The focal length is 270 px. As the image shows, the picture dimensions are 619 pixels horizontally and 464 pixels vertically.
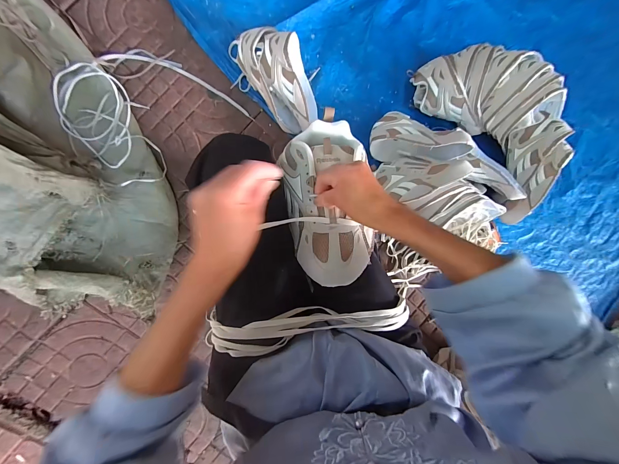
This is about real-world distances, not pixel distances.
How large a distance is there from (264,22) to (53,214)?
704 mm

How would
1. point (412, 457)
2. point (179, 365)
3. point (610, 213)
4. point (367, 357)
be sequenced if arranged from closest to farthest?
point (412, 457), point (179, 365), point (367, 357), point (610, 213)

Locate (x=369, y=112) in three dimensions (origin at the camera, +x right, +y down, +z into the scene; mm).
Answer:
(171, -339, 767)

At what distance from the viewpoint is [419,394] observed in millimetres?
330

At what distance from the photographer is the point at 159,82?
0.705 meters

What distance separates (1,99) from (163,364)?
2.290 feet

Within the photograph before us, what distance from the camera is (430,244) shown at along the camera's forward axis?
0.292 m

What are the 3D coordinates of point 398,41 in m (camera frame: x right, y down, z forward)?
(0.255, -0.544, 0.768)

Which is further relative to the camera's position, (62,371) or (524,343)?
(62,371)

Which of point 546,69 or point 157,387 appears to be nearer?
point 157,387

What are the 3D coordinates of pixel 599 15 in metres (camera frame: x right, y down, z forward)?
(0.856, -0.638, 0.794)

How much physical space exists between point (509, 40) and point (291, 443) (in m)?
1.134

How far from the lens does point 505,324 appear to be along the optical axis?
29.0cm

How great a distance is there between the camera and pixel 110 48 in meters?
0.687

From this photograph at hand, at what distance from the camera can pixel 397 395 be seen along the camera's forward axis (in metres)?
0.325

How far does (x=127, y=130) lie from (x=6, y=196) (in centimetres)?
27.4

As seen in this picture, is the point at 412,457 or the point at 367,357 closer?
the point at 412,457

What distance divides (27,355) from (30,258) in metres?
0.260

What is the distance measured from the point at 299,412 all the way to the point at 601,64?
1.232 meters

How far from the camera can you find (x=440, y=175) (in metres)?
0.577

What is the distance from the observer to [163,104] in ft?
2.316

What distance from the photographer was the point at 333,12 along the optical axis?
29.47 inches

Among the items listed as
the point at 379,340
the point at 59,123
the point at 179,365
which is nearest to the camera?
the point at 179,365
